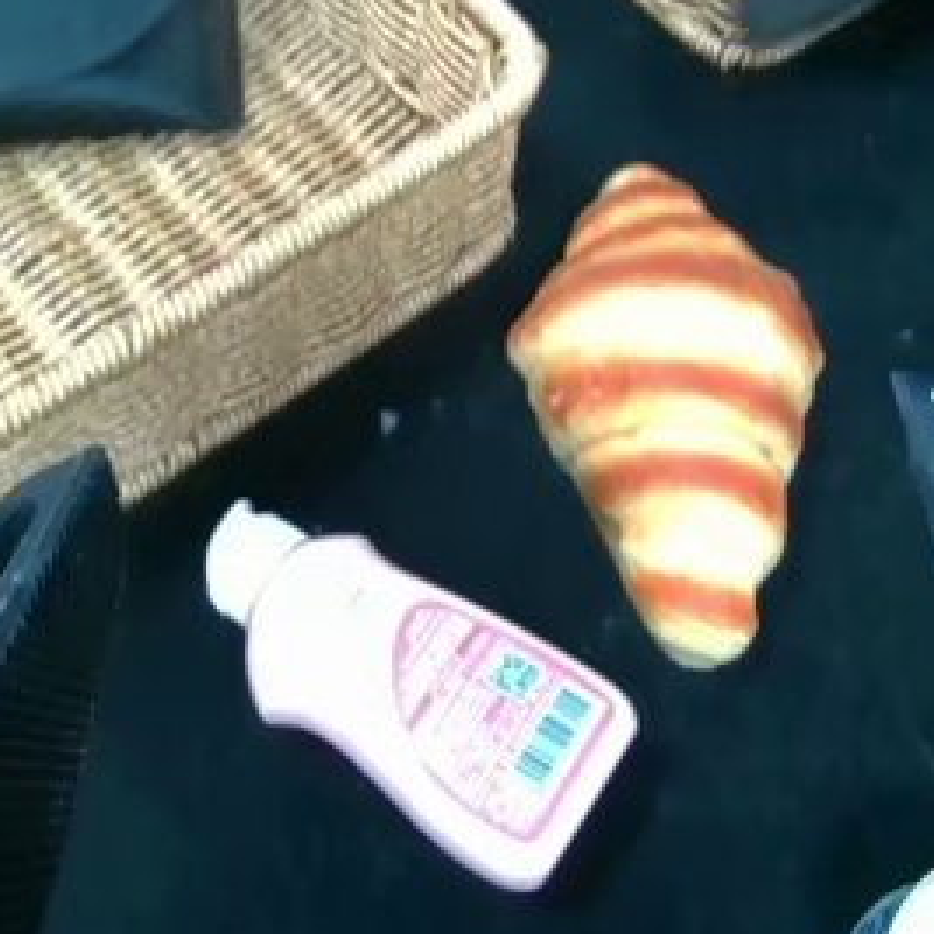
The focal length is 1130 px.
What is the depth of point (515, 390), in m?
0.334
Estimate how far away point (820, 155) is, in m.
0.377
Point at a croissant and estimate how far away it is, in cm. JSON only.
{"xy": [666, 355], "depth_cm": 29.0}
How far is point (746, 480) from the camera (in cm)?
28.5
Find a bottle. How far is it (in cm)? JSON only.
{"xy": [473, 718], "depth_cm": 26.1}
